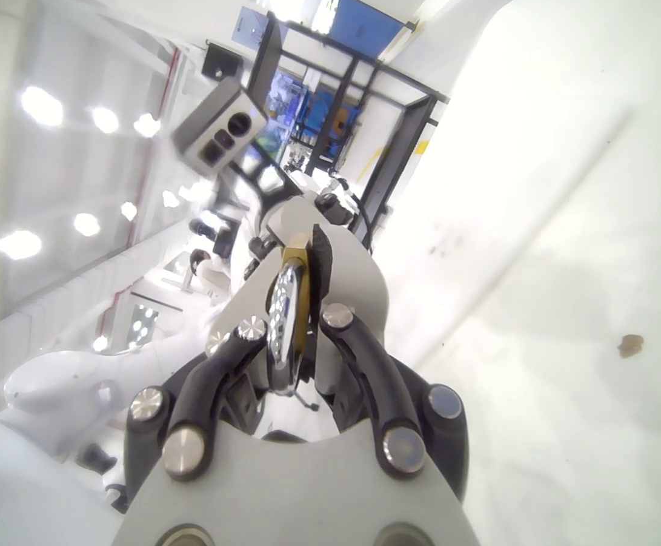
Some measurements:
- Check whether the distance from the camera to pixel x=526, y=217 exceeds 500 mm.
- No.
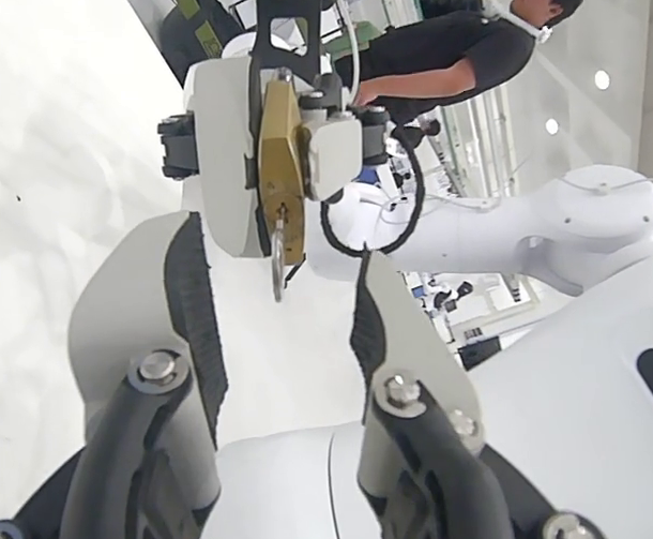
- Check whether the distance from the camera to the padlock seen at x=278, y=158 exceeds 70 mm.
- Yes.
